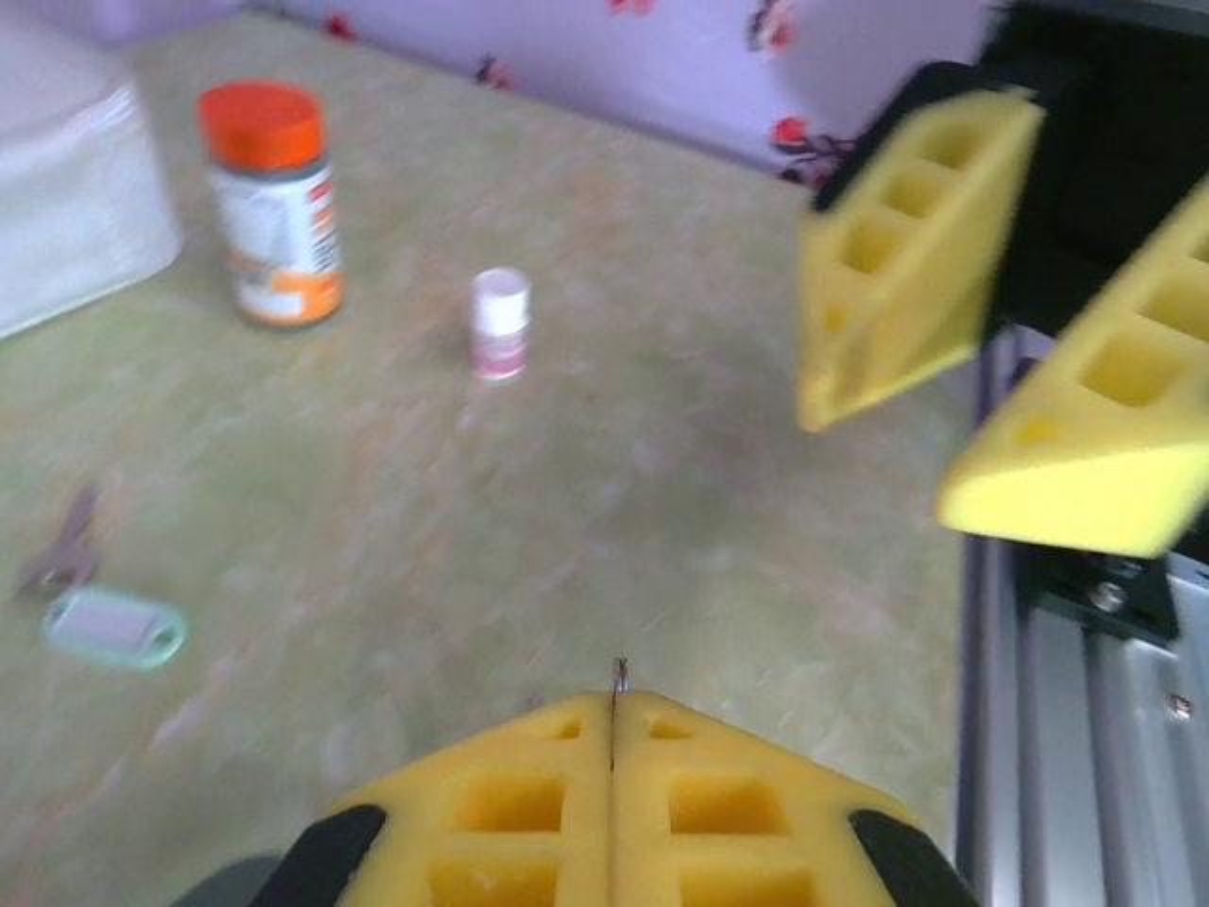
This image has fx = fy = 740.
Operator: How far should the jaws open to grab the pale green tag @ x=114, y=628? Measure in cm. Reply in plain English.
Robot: The span of the pale green tag @ x=114, y=628 from edge to edge is 2.5 cm.
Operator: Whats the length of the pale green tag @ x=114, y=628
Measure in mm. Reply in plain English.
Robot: The maximum extent of the pale green tag @ x=114, y=628 is roughly 50 mm.
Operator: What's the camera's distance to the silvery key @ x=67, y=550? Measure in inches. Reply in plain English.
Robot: In this image, the depth of the silvery key @ x=67, y=550 is roughly 11.1 in.
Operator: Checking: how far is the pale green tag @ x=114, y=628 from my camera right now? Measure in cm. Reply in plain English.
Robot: Looking through the camera, the pale green tag @ x=114, y=628 is about 26.1 cm away.
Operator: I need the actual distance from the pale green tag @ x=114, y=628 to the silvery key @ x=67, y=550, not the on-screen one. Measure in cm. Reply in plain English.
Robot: The pale green tag @ x=114, y=628 and the silvery key @ x=67, y=550 are 4.6 cm apart.
